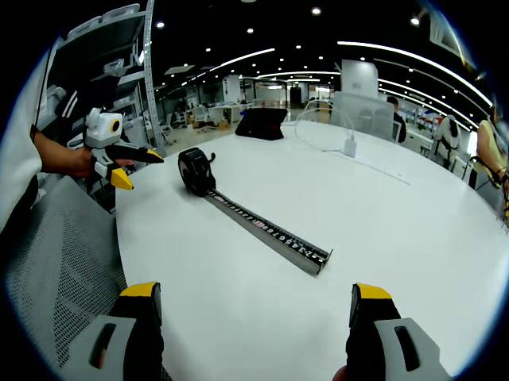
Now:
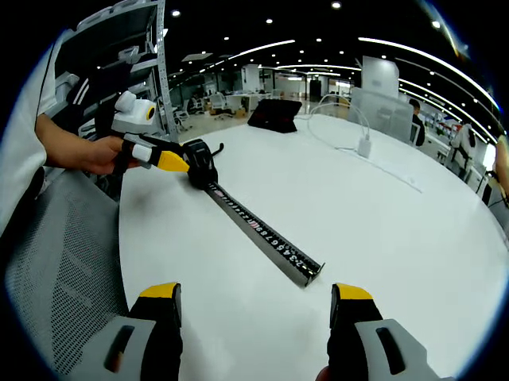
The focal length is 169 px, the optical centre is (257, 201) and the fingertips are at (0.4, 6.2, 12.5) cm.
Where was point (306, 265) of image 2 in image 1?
[316, 254]
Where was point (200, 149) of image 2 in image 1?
[198, 157]
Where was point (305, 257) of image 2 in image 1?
[313, 247]
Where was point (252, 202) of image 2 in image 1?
[252, 205]
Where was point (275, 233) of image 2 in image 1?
[281, 230]
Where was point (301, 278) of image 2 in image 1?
[311, 266]
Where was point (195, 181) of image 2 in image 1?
[193, 188]
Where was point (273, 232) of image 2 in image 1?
[279, 229]
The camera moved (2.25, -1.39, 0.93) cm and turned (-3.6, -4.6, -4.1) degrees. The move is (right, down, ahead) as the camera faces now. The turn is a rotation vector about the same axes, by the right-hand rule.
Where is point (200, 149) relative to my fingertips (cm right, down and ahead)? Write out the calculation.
Match in image 1: (198, 157)
Lens distortion: small
Corrected for the turn = (198, 157) rotated by (3.6, 4.6, 4.1) degrees = (215, 143)
Parallax in x = 215 - 200 = 15 px
Pixels from centre = 215 - 257 = -42 px
Depth = (focal length × move right - pixels from centre × move ahead) / parallax = (169 × 2.25 - (-42) × 0.93) / 15 = (380.25 - (-39.06)) / 15 = 419.31 / 15 = 28.0 cm
Right of the camera ≈ -10.1 cm
Down from the camera ≈ -9.3 cm
From the fingertips = (right, down, depth) - fingertips = (-10.1, -9.3, 28.0) - (0.4, 6.2, 12.5) = (-10.5, -15.5, 15.5) cm
Would the fingertips close on that exact spot? no
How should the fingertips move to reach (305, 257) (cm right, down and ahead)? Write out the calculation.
Match in image 1: (313, 247)
Lens distortion: small
Corrected for the turn = (313, 247) rotated by (3.6, 4.6, 4.1) degrees = (324, 241)
Parallax in x = 324 - 305 = 19 px
Pixels from centre = 324 - 257 = 67 px
Depth = (focal length × move right - pixels from centre × move ahead) / parallax = (169 × 2.25 - 67 × 0.93) / 19 = (380.25 - 62.31) / 19 = 317.94 / 19 = 16.7 cm
Right of the camera ≈ 5.1 cm
Down from the camera ≈ 6.0 cm
From the fingertips = (right, down, depth) - fingertips = (5.1, 6.0, 16.7) - (0.4, 6.2, 12.5) = (4.7, -0.2, 4.2) cm
Would the fingertips close on that exact spot? no
